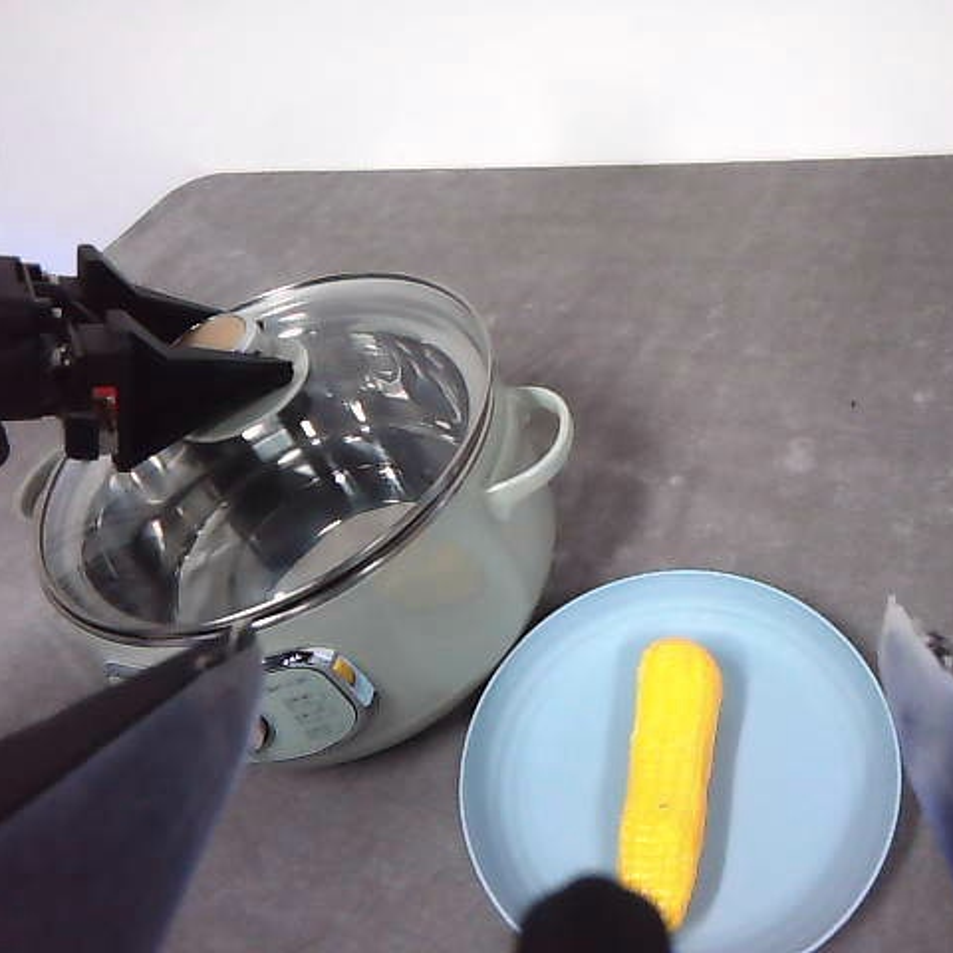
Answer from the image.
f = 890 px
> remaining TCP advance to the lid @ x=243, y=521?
37.1 centimetres
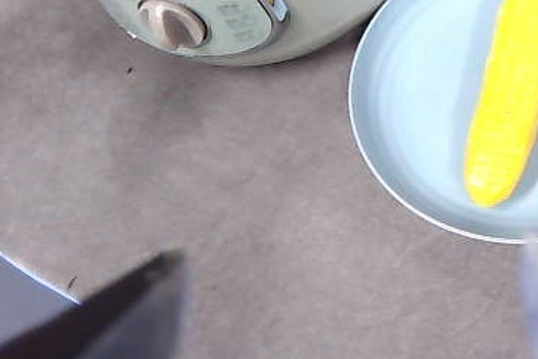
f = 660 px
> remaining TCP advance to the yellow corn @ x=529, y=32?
24.8 centimetres
